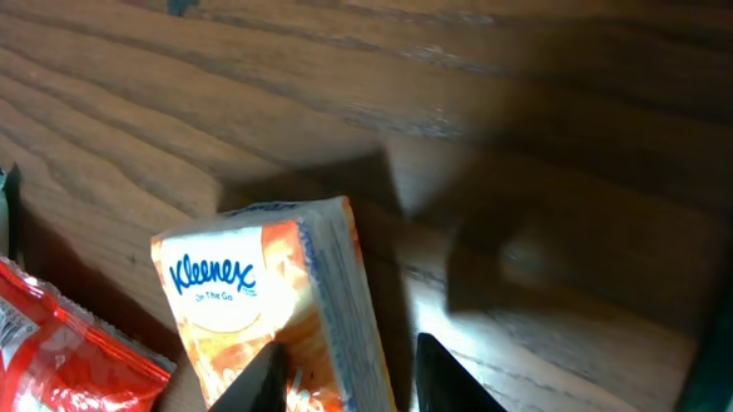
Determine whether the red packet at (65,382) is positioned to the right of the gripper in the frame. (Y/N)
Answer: N
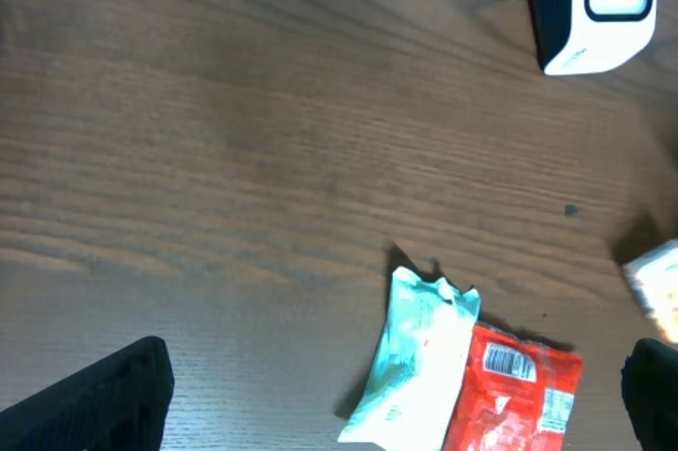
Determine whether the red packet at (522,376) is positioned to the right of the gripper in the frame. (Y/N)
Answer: Y
